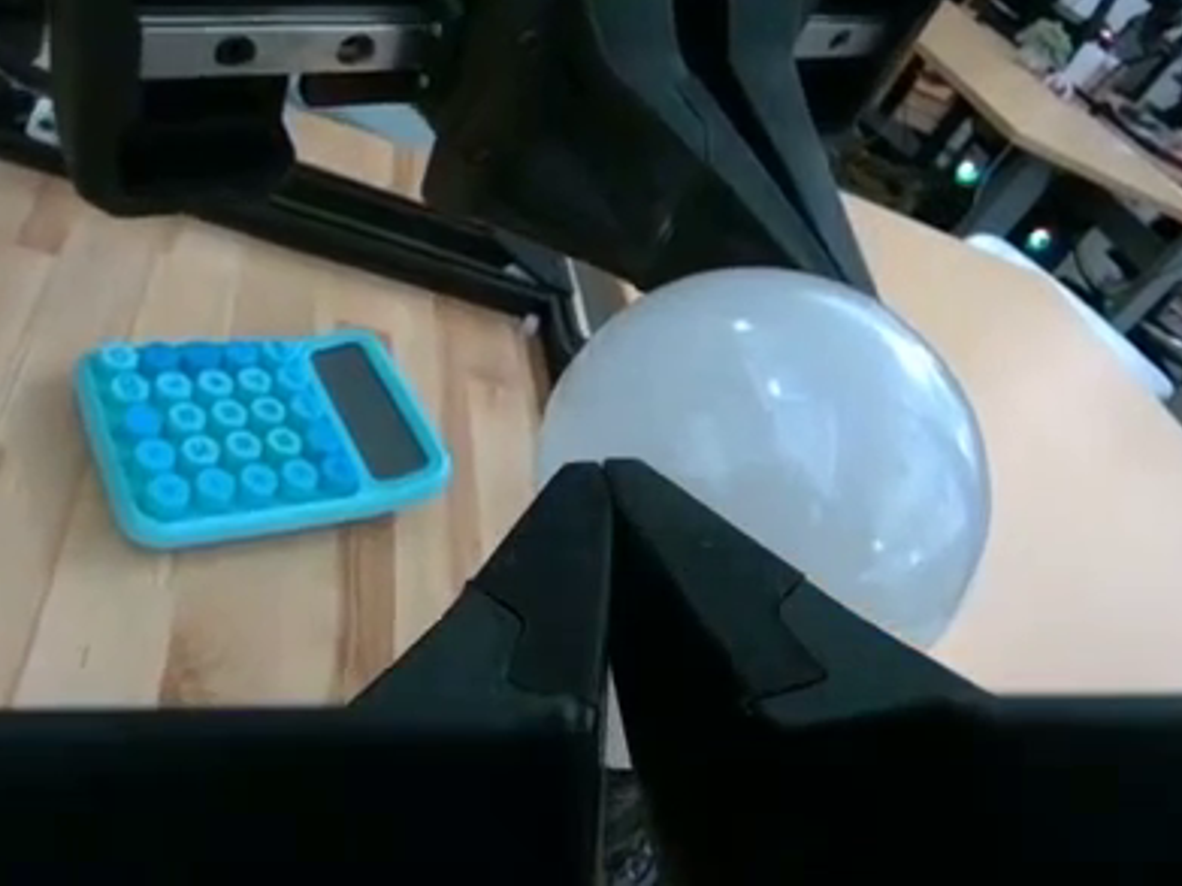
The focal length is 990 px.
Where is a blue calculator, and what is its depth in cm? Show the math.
Position in the image: (258, 436)
Edges: (94, 452), (420, 408)
Apparent size = √((420 − 94)² + (452 − 408)²) = 329 px
Real size ≈ 16.1 cm
Distance from the camera = focal length × real size ÷ apparent size = 990 × 16.1 ÷ 329 = 48.4 cm
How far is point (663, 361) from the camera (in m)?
0.135
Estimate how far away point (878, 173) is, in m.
3.545
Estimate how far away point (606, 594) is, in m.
0.075
